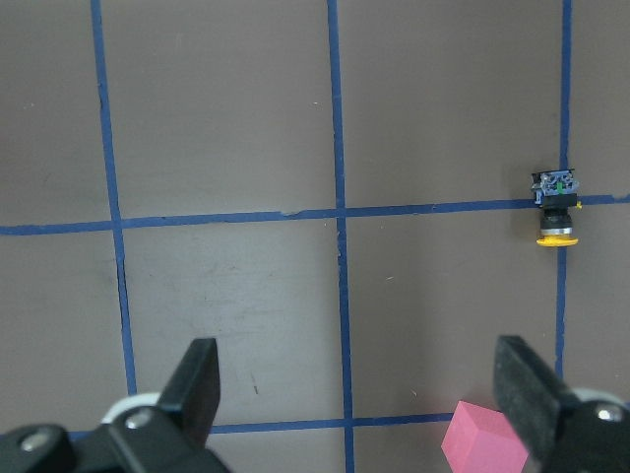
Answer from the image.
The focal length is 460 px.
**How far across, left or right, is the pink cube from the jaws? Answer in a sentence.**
Laterally, the pink cube lies away from the gripper tips by 14.1 cm to the right.

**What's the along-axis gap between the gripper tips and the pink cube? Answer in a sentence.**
Along the gripper's pointing direction, the pink cube lies ahead of the fingertips by 26.0 cm.

